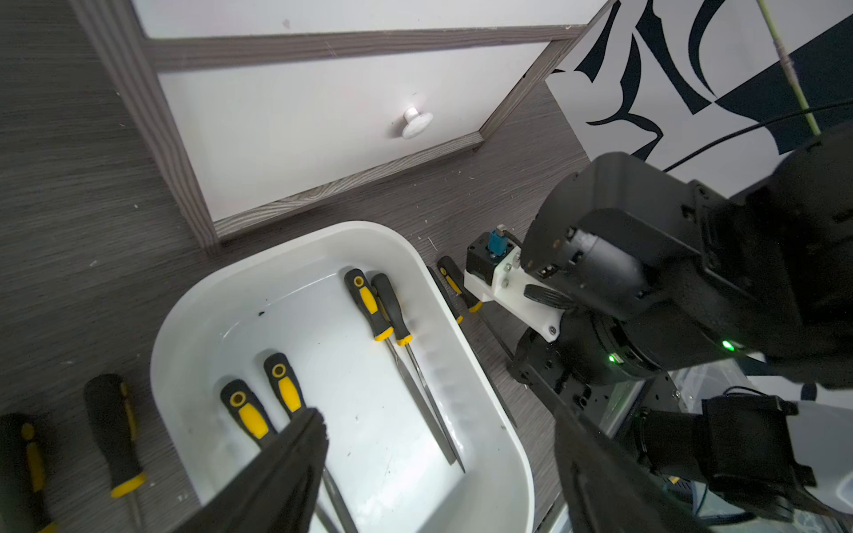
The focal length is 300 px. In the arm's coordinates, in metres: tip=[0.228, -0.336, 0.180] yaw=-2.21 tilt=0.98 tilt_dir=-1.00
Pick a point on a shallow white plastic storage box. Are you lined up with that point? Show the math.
Shallow white plastic storage box: at (273, 304)
Going straight down, the gripper lands at: (336, 411)
Offset right in the picture ≈ -0.055 m
Offset up in the picture ≈ 0.069 m
Picture right, in the arm's axes = (cos(yaw), sin(yaw)) = (cos(-2.21), sin(-2.21)) = (-0.597, -0.803)
Picture up, in the arm's axes = (-sin(yaw), cos(yaw)) = (0.803, -0.597)
Move = offset right × picture right + offset up × picture up = -0.055 × (-0.597, -0.803) + 0.069 × (0.803, -0.597) = (0.088, 0.003) m
New position = tip + move = (0.228, -0.336) + (0.088, 0.003) = (0.316, -0.333) m
Length of the move = √(0.088² + 0.003²) = 0.088 m
Lined up (within 0.02 m)? 0.088 ≥ 0.02, so no
